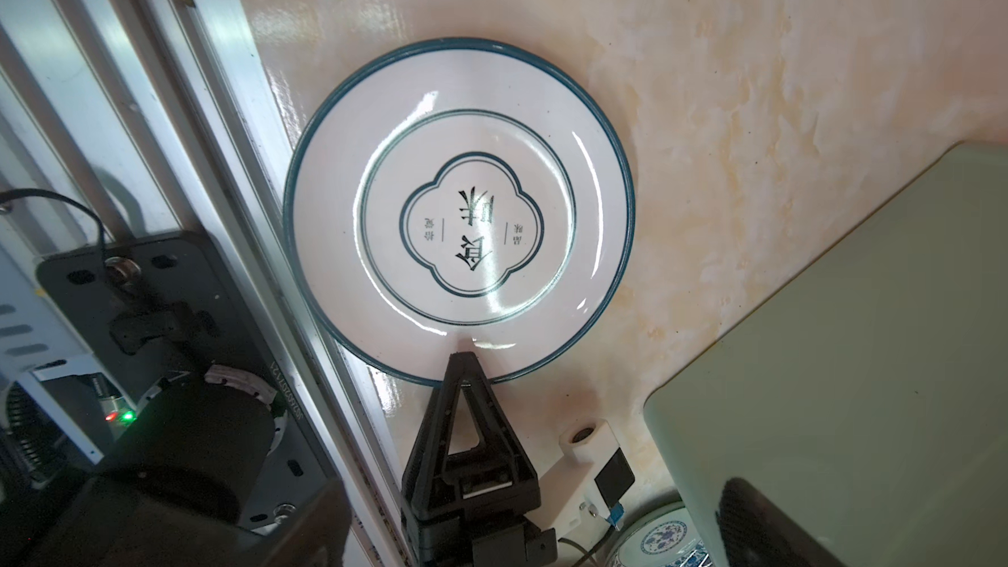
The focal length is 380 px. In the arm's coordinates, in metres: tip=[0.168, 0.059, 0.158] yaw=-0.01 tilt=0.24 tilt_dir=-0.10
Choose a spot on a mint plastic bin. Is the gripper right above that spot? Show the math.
Mint plastic bin: pixel (883, 357)
Spot straight below the gripper: (473, 250)
Gap right in the image ~ 0.224 m
Gap up in the image ~ -0.051 m
Image right, in the arm's axes = (cos(yaw), sin(yaw)) = (cos(-0.01), sin(-0.01)) = (1.000, -0.010)
Image up, in the arm's axes = (-sin(yaw), cos(yaw)) = (0.010, 1.000)
Move = gap right * image right + gap up * image up = 0.224 * (1.000, -0.010) + (-0.051) * (0.010, 1.000) = (0.223, -0.053) m
Goal = tip + move = (0.168, 0.059) + (0.223, -0.053) = (0.391, 0.006) m
Length of the move = sqrt(0.223**2 + (-0.053)**2) = 0.229 m
Lined up (within 0.02 m)? 0.229 >= 0.02, so no
